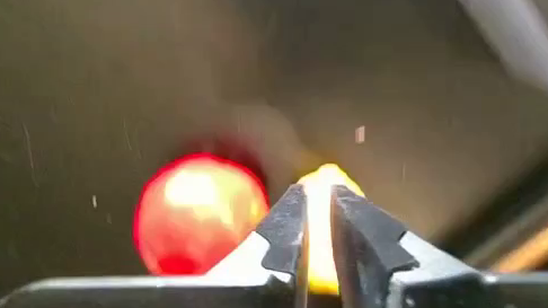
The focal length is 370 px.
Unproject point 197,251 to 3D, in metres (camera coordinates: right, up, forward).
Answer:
(-0.037, -0.047, 0.184)

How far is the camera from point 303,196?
0.093 metres

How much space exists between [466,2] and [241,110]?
134 mm

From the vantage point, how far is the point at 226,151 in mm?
221

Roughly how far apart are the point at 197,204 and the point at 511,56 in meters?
0.177

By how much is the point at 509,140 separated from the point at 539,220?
5.3 cm

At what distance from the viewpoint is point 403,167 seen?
22.3 centimetres

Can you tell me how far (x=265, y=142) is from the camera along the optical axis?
219 millimetres

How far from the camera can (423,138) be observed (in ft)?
0.715

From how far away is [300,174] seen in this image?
225 mm

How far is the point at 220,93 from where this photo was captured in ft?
0.691

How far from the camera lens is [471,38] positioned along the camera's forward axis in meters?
0.200

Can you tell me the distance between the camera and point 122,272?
24.7 centimetres

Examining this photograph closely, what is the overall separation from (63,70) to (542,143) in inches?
11.31

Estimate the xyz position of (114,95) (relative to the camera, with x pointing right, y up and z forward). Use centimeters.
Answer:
(-9.1, 3.4, 21.1)

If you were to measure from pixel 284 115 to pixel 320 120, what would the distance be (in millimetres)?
21

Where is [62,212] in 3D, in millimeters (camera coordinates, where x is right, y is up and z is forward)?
(-131, -36, 234)

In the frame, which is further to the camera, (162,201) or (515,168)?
(515,168)

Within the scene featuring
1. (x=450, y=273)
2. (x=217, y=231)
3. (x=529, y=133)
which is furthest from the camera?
(x=529, y=133)

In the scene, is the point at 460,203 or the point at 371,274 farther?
the point at 460,203

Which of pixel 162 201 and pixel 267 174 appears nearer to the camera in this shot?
pixel 162 201

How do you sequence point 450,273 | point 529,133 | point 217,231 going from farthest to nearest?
1. point 529,133
2. point 217,231
3. point 450,273

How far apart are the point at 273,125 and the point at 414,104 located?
0.276ft
